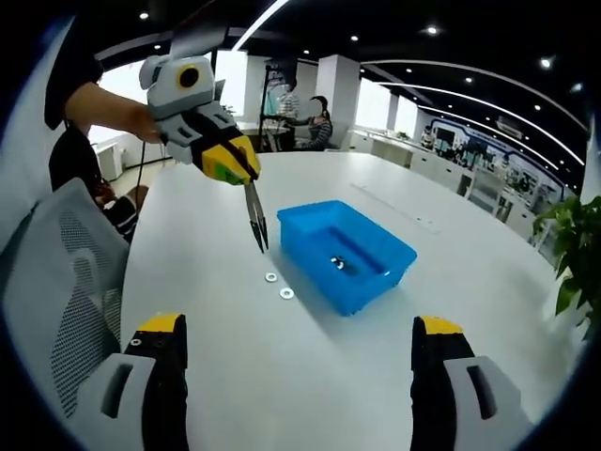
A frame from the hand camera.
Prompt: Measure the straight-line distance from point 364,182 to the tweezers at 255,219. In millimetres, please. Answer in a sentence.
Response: The real-world distance between point 364,182 and the tweezers at 255,219 is approximately 511 millimetres.

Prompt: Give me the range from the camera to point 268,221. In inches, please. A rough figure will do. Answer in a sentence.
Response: The range from the camera to point 268,221 is 14 inches.

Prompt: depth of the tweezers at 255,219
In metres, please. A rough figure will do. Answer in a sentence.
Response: Relative to the camera, the tweezers at 255,219 sits at a depth of 0.19 metres.

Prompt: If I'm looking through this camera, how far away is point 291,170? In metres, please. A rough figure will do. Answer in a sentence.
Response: Relative to the camera, point 291,170 sits at a depth of 0.64 metres.

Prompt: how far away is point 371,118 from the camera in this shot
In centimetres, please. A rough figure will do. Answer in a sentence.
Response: Along the camera's viewing axis, point 371,118 is 479 centimetres out.

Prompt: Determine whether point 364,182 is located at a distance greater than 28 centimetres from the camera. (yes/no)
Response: yes

